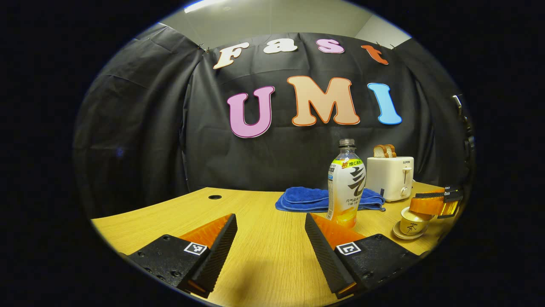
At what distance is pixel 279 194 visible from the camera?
560mm

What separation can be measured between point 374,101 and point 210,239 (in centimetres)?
90.1

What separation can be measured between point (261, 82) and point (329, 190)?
2.538 feet

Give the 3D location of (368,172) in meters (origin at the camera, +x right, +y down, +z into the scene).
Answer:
(0.368, 0.074, 0.436)

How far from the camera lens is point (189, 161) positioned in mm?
782

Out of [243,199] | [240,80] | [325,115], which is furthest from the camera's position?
[240,80]

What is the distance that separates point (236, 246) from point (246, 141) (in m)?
0.60

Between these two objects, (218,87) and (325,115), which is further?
(218,87)

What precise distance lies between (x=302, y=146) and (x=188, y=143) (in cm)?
71.1

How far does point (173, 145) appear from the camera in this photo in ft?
2.44

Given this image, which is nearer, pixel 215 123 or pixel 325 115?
pixel 325 115

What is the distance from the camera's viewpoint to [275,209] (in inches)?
14.83

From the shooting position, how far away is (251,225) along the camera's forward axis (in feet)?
0.90

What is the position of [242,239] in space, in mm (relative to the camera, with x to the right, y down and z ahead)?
(-62, 187, 216)

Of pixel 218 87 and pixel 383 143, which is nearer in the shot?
pixel 383 143

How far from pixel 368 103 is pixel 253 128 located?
0.67 metres

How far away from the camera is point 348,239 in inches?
3.17

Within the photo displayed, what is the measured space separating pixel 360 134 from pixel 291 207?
0.53 metres

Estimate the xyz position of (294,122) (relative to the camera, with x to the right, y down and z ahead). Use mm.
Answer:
(104, -191, 657)

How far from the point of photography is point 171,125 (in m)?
0.72

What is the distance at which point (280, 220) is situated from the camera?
29.9 centimetres

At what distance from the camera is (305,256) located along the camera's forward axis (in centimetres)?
15.7

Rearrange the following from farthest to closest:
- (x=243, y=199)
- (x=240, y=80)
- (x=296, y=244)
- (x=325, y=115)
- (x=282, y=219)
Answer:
(x=240, y=80) > (x=325, y=115) > (x=243, y=199) > (x=282, y=219) > (x=296, y=244)
